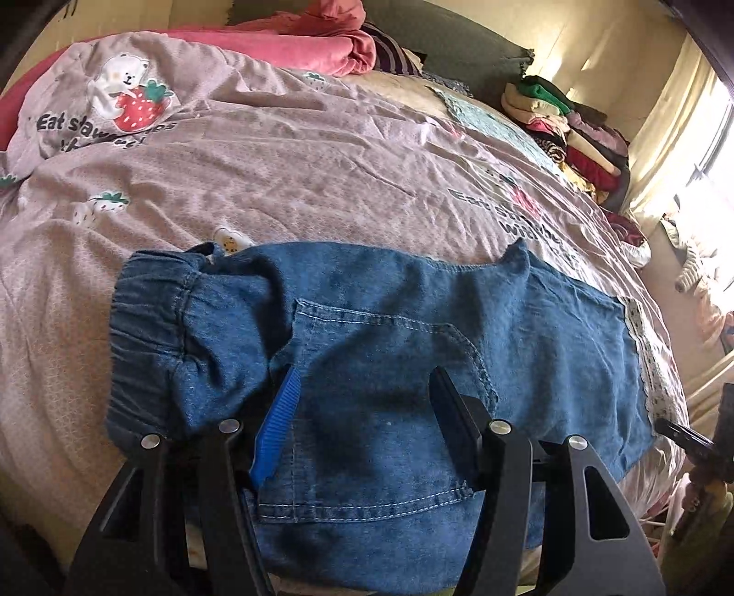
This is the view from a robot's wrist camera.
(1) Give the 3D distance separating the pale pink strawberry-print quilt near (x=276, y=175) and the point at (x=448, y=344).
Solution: 0.195 metres
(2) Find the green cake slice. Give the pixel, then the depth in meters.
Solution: no green cake slice in view
